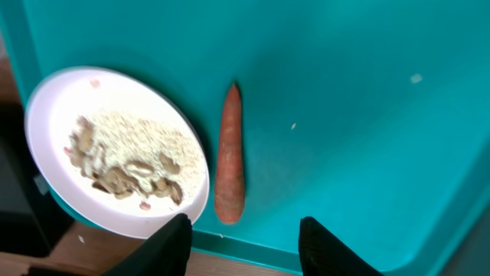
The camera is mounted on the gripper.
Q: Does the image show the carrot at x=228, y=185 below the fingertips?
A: No.
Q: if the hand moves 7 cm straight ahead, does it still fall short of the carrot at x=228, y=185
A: yes
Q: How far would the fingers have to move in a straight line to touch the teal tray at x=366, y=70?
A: 14.9 cm away.
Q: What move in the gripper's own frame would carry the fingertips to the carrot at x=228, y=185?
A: Move 1.4 cm to the left, 6.0 cm down and 10.6 cm forward.
